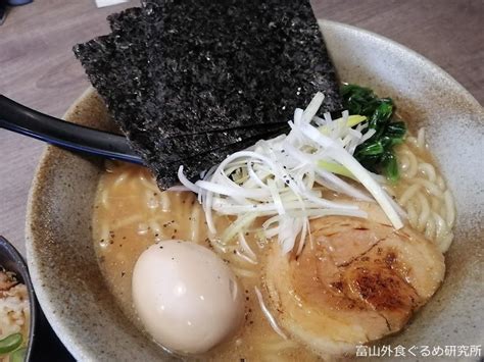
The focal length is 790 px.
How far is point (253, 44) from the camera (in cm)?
41.2
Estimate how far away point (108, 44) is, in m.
0.40
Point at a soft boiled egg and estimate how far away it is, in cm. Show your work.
Pixel: (186, 296)
Endpoints: (144, 251), (225, 339)
Span in pixels = √((225 − 144)² + (339 − 251)²) = 120 px
True span ≈ 5.3 cm
Depth = focal length × true span ÷ span in pixels = 790 × 5.3 ÷ 120 = 34.9 cm
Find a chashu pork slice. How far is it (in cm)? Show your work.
Pixel: (352, 280)
Endpoints: (271, 307), (440, 254)
Span in pixels = √((440 − 271)² + (307 − 254)²) = 177 px
True span ≈ 8.2 cm
Depth = focal length × true span ÷ span in pixels = 790 × 8.2 ÷ 177 = 36.6 cm
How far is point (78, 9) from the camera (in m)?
0.53
